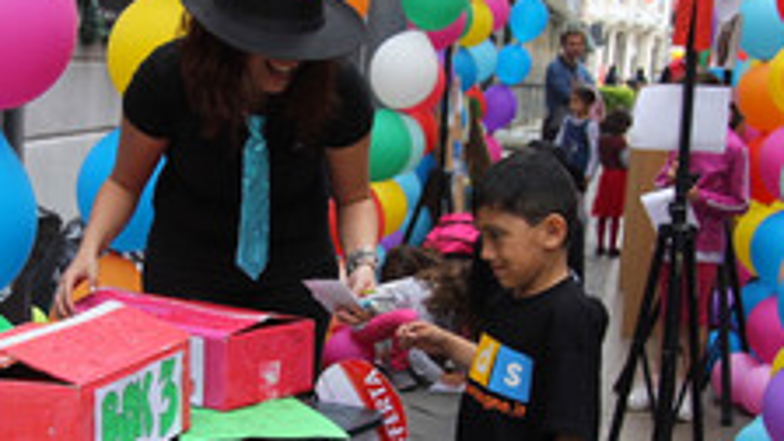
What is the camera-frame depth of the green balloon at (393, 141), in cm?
590.2
